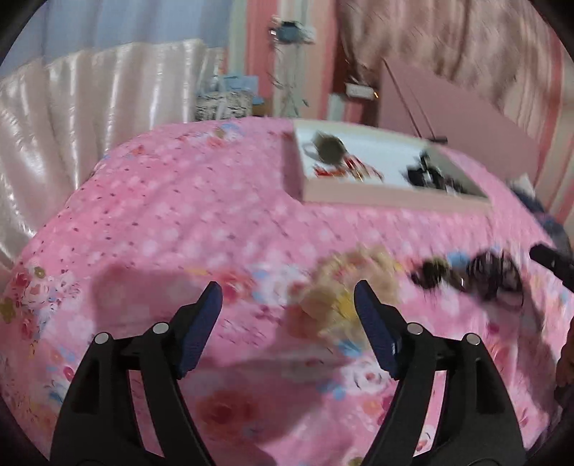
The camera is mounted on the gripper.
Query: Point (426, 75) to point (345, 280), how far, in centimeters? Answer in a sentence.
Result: The direct distance between point (426, 75) and point (345, 280) works out to 131 centimeters.
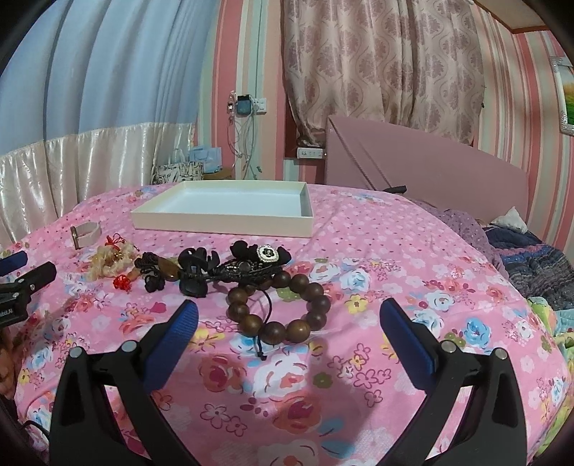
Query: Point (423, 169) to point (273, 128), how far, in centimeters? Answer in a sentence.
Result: The direct distance between point (423, 169) and point (273, 128) works out to 92 centimeters.
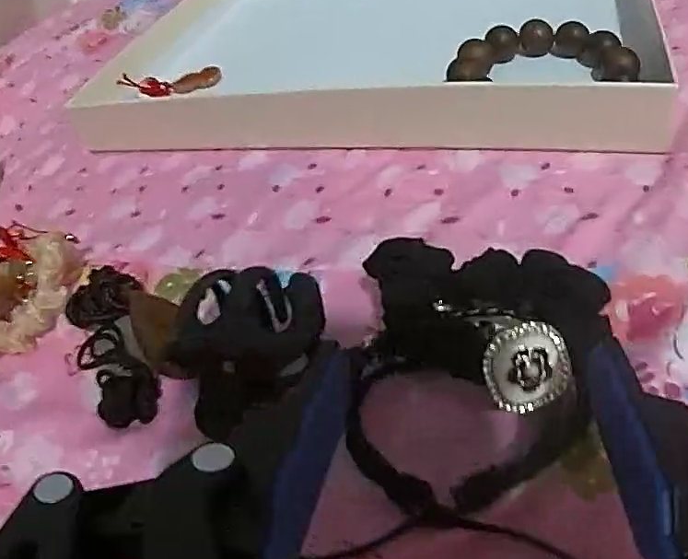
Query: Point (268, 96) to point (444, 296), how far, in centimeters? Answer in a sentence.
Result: The direct distance between point (268, 96) and point (444, 296) works out to 15 centimeters.
